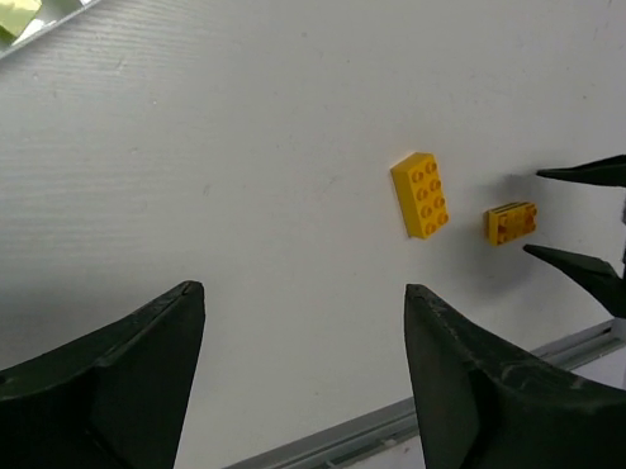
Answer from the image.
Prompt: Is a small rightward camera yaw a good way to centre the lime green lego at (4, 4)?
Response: no

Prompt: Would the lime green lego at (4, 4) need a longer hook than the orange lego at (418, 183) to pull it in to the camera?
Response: no

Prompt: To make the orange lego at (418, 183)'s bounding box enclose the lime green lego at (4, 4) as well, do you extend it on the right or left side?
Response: left

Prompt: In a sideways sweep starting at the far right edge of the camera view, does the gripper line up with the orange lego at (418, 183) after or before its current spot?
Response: before

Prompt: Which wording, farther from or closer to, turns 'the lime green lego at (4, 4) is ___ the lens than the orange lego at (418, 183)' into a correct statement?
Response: closer to

